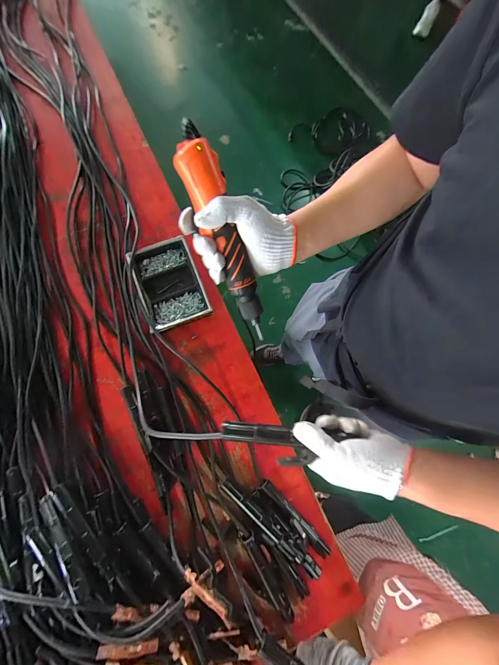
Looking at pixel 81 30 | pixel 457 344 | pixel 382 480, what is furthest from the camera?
pixel 81 30

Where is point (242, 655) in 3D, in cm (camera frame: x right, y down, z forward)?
(-1.3, 62.1, 52.6)

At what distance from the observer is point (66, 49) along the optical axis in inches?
34.41

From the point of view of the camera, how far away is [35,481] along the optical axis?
556 mm

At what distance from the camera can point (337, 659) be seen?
0.431 metres

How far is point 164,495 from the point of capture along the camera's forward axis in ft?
1.933

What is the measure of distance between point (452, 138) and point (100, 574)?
2.733 ft

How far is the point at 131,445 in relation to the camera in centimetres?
64.7

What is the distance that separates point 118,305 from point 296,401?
3.788 ft

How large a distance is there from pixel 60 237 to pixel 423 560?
1.198m

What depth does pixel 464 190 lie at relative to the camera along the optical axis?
228 millimetres

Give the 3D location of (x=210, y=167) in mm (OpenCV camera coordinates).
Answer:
(-45, -190, 316)

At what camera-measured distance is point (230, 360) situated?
2.262 feet

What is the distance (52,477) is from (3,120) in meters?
1.001

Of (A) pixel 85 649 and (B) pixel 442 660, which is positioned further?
(A) pixel 85 649

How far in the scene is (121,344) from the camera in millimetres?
679

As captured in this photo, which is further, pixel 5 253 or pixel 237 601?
pixel 5 253

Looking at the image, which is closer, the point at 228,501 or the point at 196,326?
the point at 228,501

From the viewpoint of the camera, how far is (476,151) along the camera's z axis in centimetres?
21.8

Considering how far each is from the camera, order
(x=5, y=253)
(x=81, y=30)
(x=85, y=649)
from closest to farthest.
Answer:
(x=85, y=649) < (x=5, y=253) < (x=81, y=30)

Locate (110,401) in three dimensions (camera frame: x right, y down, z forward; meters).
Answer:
(-0.336, 0.168, 0.663)

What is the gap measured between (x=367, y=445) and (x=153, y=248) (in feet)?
2.109

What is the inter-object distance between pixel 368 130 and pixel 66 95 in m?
2.303
